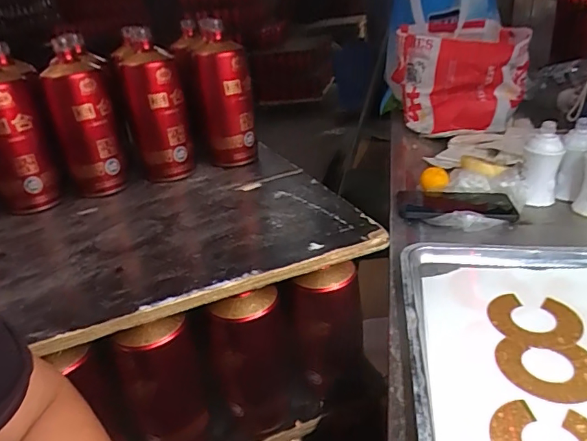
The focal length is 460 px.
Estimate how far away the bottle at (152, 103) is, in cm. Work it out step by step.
Opposite edges: (139, 26), (172, 181)
Physical size ≈ 23.4 cm
Size in the image = √((172 − 139)² + (181 − 26)²) = 158 px
Distance from the camera = focal length × physical size / size in the image = 460 × 23.4 / 158 = 68.1 cm
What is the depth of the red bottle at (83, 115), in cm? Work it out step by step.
Opposite edges: (59, 35), (108, 195)
Physical size ≈ 23.4 cm
Size in the image = √((108 − 59)² + (195 − 35)²) = 167 px
Distance from the camera = focal length × physical size / size in the image = 460 × 23.4 / 167 = 64.5 cm
